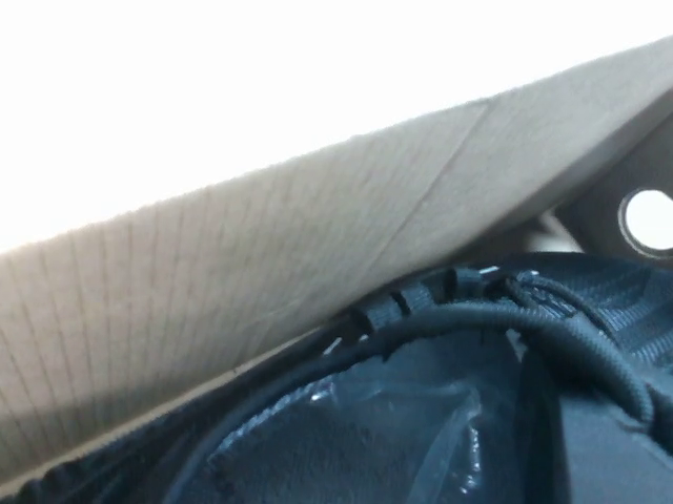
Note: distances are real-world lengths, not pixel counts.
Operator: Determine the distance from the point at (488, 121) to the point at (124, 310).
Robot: 9 centimetres or so.
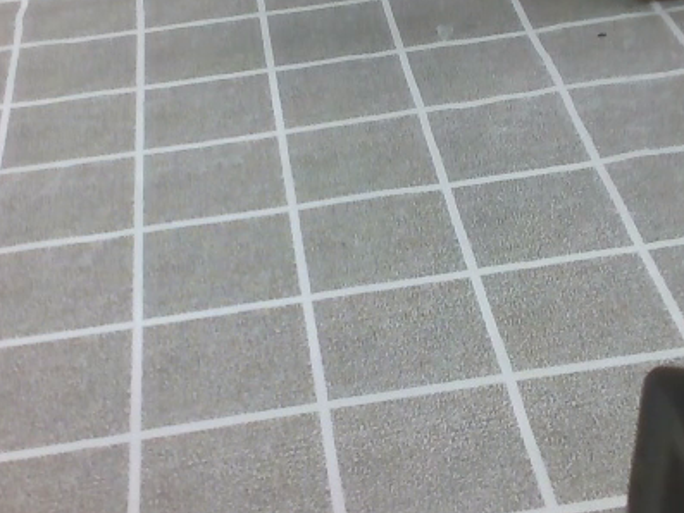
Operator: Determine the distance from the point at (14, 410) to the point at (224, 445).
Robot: 6 centimetres or so.
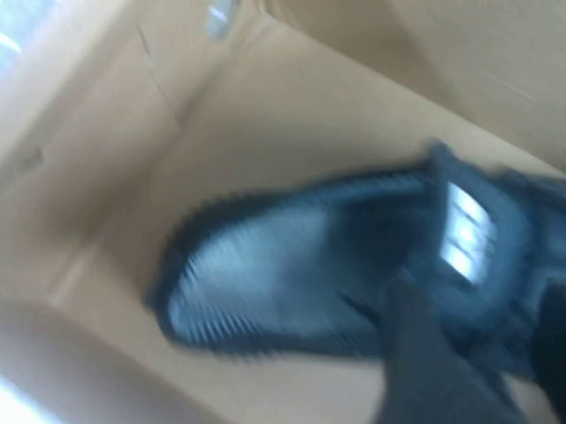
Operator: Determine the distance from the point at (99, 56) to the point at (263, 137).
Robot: 12 centimetres or so.
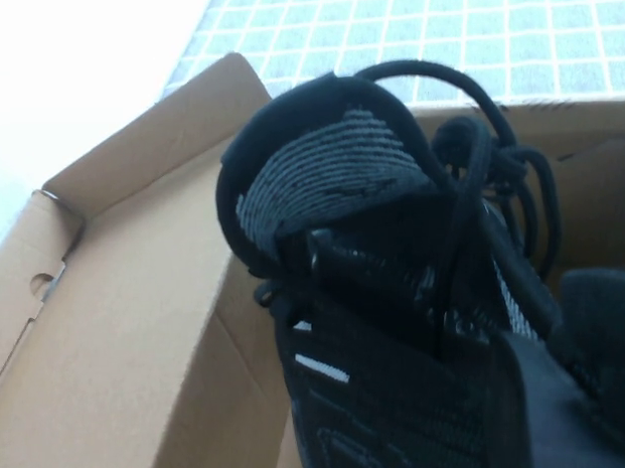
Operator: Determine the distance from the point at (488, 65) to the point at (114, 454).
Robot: 45 centimetres or so.
